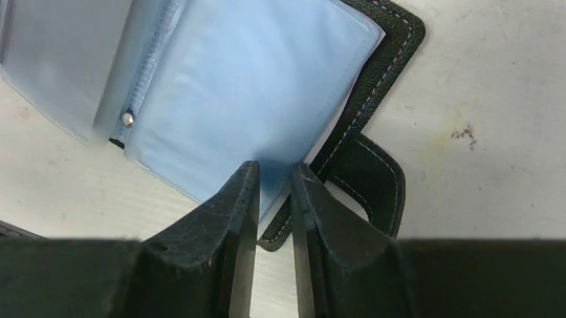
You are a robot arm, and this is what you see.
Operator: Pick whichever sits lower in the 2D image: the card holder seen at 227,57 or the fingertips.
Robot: The fingertips.
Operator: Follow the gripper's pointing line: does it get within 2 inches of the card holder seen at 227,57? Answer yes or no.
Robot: Yes.
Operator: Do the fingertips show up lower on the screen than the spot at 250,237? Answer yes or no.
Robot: No.
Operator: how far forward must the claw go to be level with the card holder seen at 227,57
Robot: 0.9 inches.
